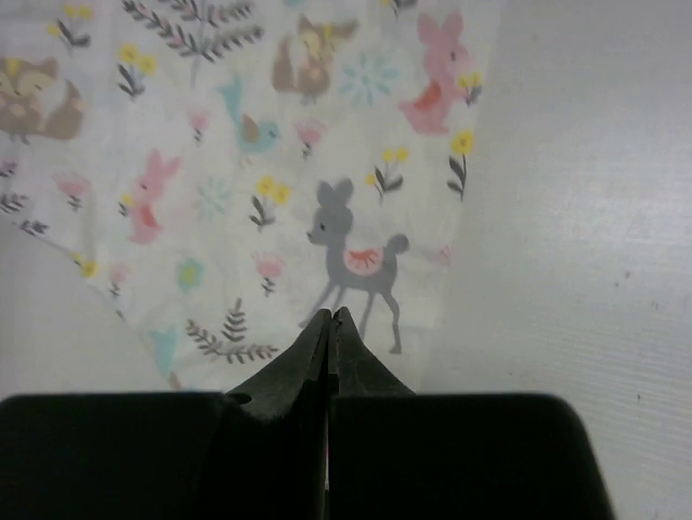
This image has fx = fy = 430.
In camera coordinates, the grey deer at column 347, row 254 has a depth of 26.8 cm.
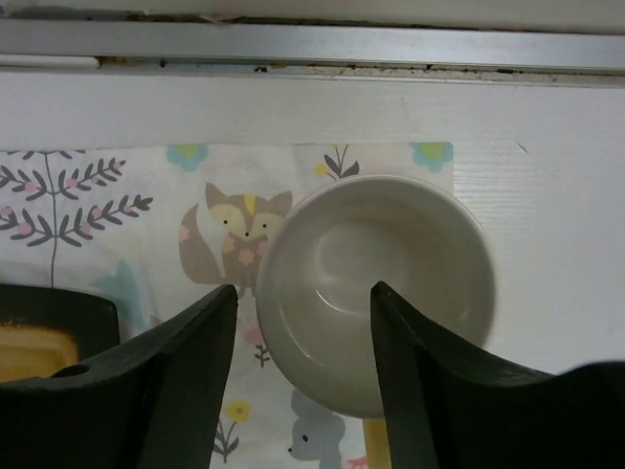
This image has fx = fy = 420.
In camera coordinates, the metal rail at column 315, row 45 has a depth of 24.0 cm.
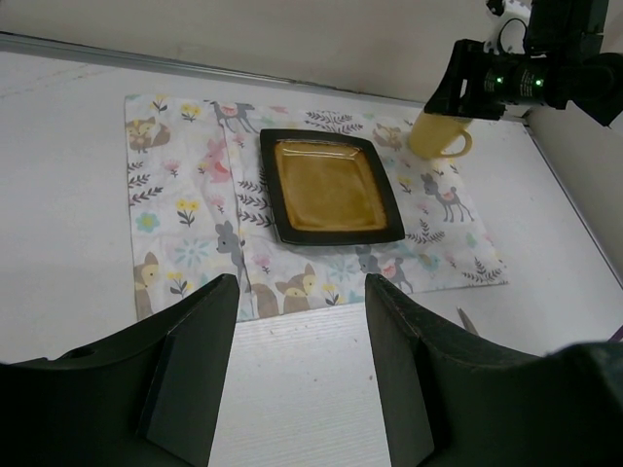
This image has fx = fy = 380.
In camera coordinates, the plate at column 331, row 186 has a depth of 57.5 cm.
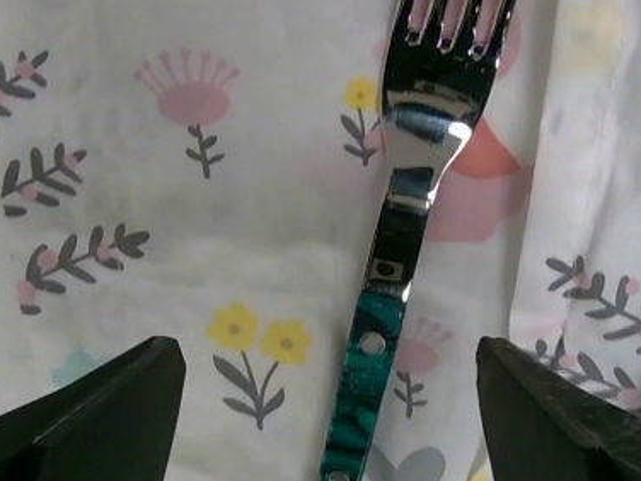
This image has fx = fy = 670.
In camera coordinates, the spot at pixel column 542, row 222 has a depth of 15.1 cm.
